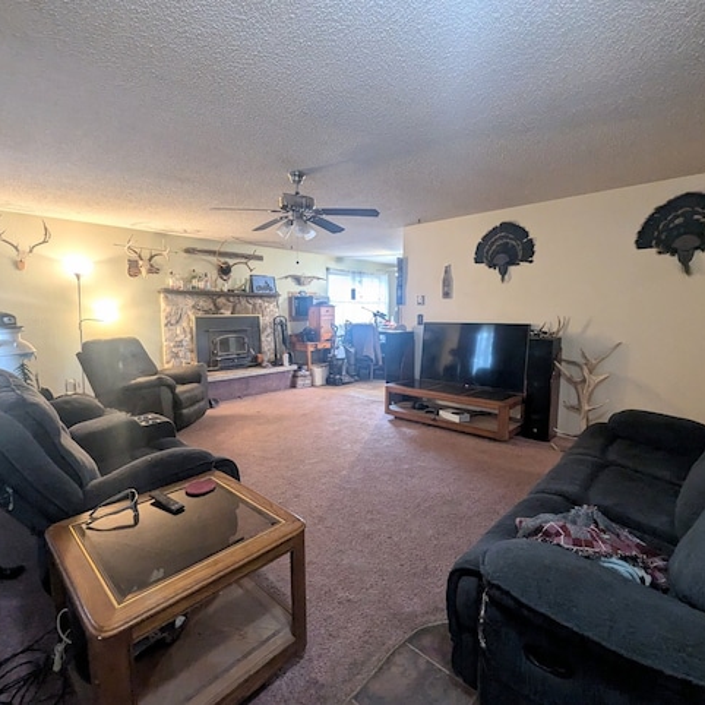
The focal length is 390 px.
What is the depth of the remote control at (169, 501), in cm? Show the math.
Edge pixels: (149, 494), (182, 512)
Physical span parallel to the image plane ≈ 15.6 cm
Apparent span = √((182 - 149)² + (512 - 494)²) = 38 px
Depth = focal length × physical span / apparent span = 390 × 15.6 / 38 = 160.1 cm
